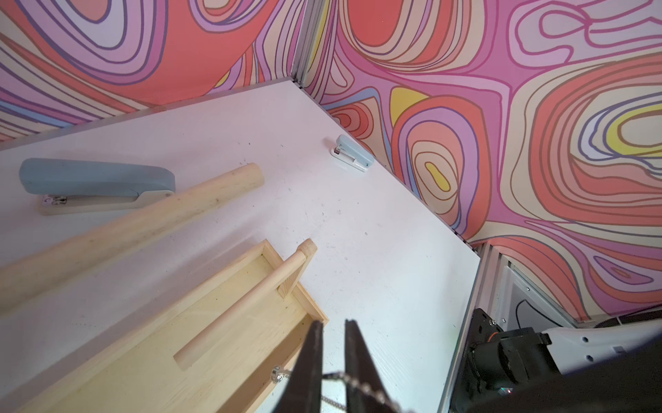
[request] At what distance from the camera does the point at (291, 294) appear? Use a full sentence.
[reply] In this image, the depth of the point at (291, 294) is roughly 14.5 inches.
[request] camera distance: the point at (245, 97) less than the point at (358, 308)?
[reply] no
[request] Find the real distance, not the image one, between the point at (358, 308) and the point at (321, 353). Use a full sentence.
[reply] Taking depth into account, the point at (358, 308) and the point at (321, 353) are 13.8 inches apart.
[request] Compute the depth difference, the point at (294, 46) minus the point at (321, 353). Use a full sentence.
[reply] The additional distance from the camera to the point at (294, 46), beyond the point at (321, 353), is 23.9 inches.
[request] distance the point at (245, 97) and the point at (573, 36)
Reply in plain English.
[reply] Straight-line distance, the point at (245, 97) to the point at (573, 36): 25.6 inches.
